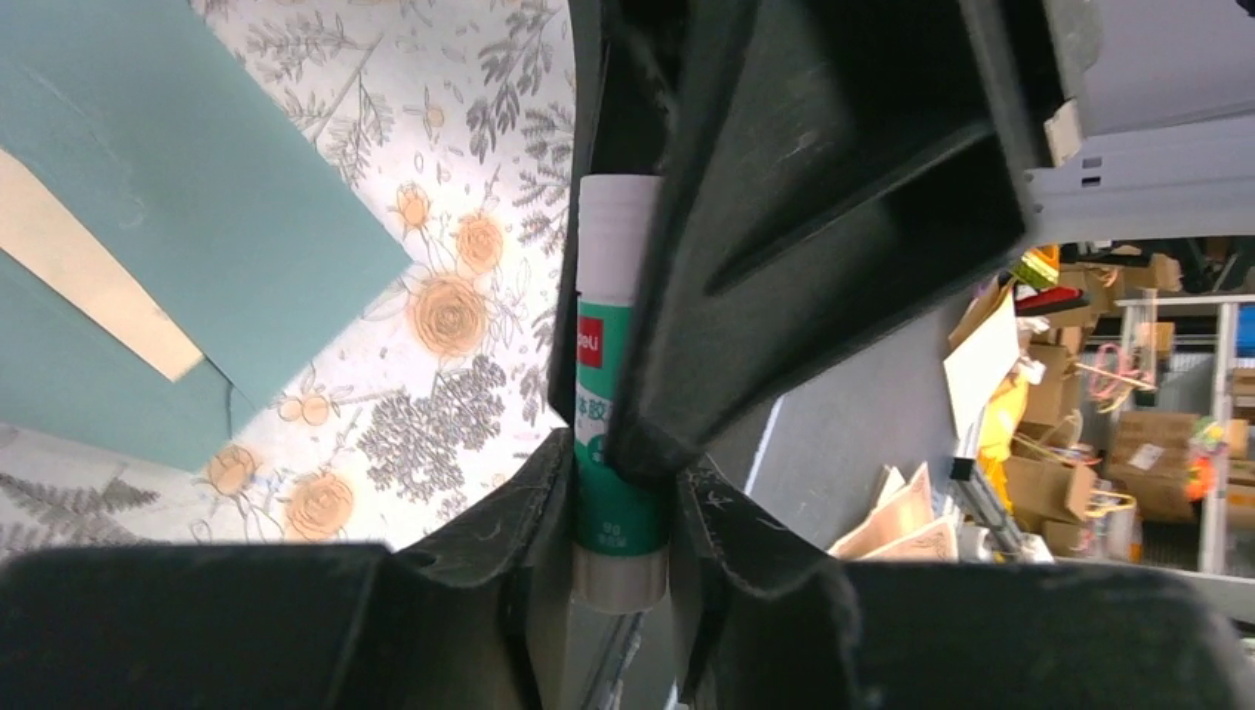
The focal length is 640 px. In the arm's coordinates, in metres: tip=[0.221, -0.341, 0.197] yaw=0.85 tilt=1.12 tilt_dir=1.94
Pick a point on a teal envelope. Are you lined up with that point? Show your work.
Teal envelope: at (141, 124)
Where the gripper would land if lowered straight down: (337, 418)
Offset right in the picture ≈ -0.076 m
Offset up in the picture ≈ 0.109 m
Picture right, in the arm's axes = (cos(yaw), sin(yaw)) = (cos(0.85), sin(0.85)) = (0.660, 0.751)
Picture up, in the arm's axes = (-sin(yaw), cos(yaw)) = (-0.751, 0.660)
Move = offset right * picture right + offset up * picture up = -0.076 * (0.660, 0.751) + 0.109 * (-0.751, 0.660) = (-0.132, 0.015) m
New position = tip + move = (0.221, -0.341) + (-0.132, 0.015) = (0.089, -0.326) m
Distance to move = sqrt((-0.132)^2 + 0.015^2) = 0.133 m
Lined up (within 0.02 m)? 0.133 >= 0.02, so no
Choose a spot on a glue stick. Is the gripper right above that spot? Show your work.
Glue stick: at (620, 511)
Where the gripper would land if lowered straight down: (337, 418)
Offset right in the picture ≈ -0.022 m, ignoring height (the point only appears right of the landing spot because of the viewpoint)
Offset up in the picture ≈ -0.010 m
Picture right, in the arm's axes = (cos(yaw), sin(yaw)) = (cos(0.85), sin(0.85)) = (0.660, 0.751)
Picture up, in the arm's axes = (-sin(yaw), cos(yaw)) = (-0.751, 0.660)
Move = offset right * picture right + offset up * picture up = -0.022 * (0.660, 0.751) + (-0.010) * (-0.751, 0.660) = (-0.007, -0.023) m
New position = tip + move = (0.221, -0.341) + (-0.007, -0.023) = (0.214, -0.364) m
Distance to move = sqrt((-0.007)^2 + (-0.023)^2) = 0.024 m
Lined up (within 0.02 m)? 0.024 >= 0.02, so no
